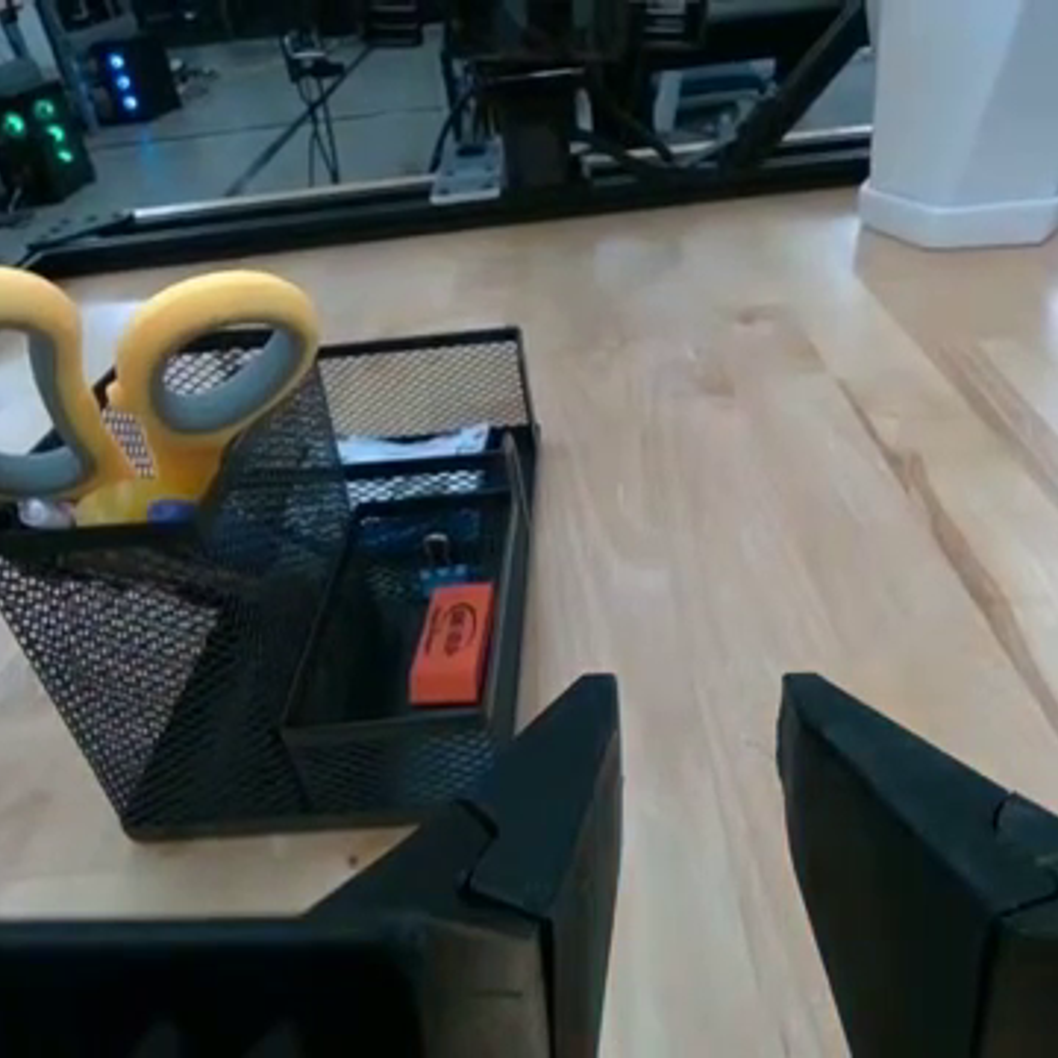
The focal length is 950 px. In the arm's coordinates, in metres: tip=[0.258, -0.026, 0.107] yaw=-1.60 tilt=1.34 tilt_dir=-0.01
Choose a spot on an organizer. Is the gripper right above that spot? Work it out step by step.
Organizer: at (213, 630)
Going straight down, the gripper lands: below the picture
Offset right in the picture ≈ -0.106 m
Offset up in the picture ≈ 0.092 m
Picture right, in the arm's axes = (cos(yaw), sin(yaw)) = (cos(-1.60), sin(-1.60)) = (-0.029, -1.000)
Picture up, in the arm's axes = (-sin(yaw), cos(yaw)) = (1.000, -0.029)
Move = offset right × picture right + offset up × picture up = -0.106 × (-0.029, -1.000) + 0.092 × (1.000, -0.029) = (0.095, 0.103) m
New position = tip + move = (0.258, -0.026) + (0.095, 0.103) = (0.353, 0.077) m
Length of the move = √(0.095² + 0.103²) = 0.140 m
Lined up (within 0.02 m)? 0.140 ≥ 0.02, so no
